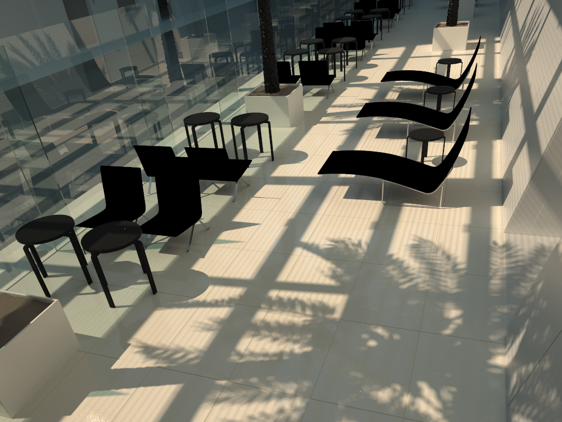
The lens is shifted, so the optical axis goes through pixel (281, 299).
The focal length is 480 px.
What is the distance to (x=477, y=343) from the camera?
183 inches

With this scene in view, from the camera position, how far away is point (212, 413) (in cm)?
426

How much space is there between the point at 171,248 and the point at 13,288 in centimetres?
208

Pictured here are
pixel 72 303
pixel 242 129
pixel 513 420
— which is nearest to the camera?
pixel 513 420

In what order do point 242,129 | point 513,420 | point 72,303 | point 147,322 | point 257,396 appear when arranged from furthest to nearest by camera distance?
point 242,129, point 72,303, point 147,322, point 257,396, point 513,420

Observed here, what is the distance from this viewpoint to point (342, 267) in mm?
5895

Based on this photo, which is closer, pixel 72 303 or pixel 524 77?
pixel 72 303

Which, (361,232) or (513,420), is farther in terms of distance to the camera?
(361,232)

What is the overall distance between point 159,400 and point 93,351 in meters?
1.15

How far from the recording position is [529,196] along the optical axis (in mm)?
5809

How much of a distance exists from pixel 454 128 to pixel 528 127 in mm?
2039

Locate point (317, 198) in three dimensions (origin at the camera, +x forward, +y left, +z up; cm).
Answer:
(750, -57, 160)

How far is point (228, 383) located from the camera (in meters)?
4.53

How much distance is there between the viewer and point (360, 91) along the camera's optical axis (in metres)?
12.1

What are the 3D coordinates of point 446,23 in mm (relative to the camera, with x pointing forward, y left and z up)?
(14905, -5154, 8612)

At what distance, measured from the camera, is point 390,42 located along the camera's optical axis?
16.7 meters

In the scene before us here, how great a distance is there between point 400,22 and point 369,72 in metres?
8.38

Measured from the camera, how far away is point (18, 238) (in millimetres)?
5621

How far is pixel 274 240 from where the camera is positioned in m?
6.57

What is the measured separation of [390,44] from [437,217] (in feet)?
41.3

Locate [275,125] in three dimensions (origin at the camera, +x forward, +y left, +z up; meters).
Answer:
(10.44, 0.11, 3.80)

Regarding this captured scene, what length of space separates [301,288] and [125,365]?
2135 mm

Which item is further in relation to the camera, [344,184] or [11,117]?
[344,184]
